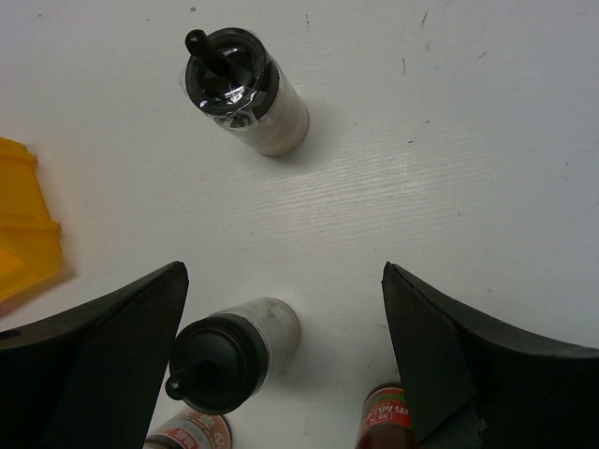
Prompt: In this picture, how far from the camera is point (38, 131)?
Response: Roughly 42.6 cm.

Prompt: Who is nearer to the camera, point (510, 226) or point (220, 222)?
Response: Point (510, 226).

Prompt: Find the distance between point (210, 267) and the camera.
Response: Roughly 35.9 cm.

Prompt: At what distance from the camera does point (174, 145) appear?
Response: Roughly 37.8 cm.

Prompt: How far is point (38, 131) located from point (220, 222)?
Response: Roughly 26.2 cm.

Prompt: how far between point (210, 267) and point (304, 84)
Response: Roughly 19.8 cm.

